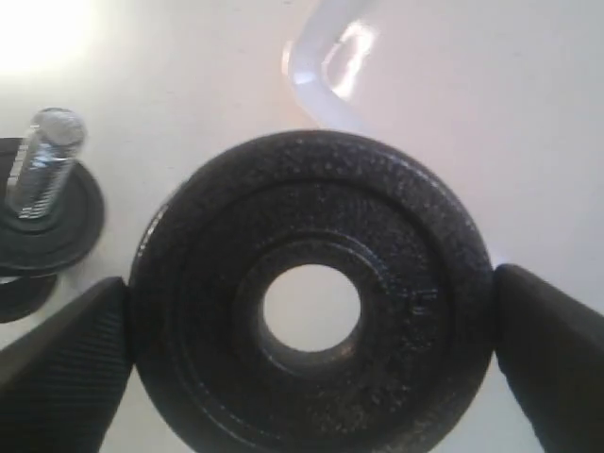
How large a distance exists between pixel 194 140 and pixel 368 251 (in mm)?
258

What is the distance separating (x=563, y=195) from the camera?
0.727 ft

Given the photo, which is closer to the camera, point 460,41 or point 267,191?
point 267,191

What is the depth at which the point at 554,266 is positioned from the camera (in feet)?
0.74

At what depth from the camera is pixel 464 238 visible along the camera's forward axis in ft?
0.31

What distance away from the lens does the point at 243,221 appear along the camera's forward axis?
0.09m

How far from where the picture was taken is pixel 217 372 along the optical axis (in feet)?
0.31

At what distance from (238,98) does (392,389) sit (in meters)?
0.25

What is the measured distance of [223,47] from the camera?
0.31m

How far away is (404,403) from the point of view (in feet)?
0.31

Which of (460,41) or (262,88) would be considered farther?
(262,88)

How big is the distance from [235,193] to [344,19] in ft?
0.71

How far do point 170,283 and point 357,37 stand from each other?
0.22 metres

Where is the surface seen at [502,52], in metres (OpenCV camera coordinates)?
(0.101, -0.075, 0.235)

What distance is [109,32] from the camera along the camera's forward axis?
1.182 ft

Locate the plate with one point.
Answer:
(311, 302)

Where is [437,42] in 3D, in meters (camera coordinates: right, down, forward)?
(0.073, -0.085, 0.250)

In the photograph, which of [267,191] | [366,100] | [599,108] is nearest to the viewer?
[267,191]
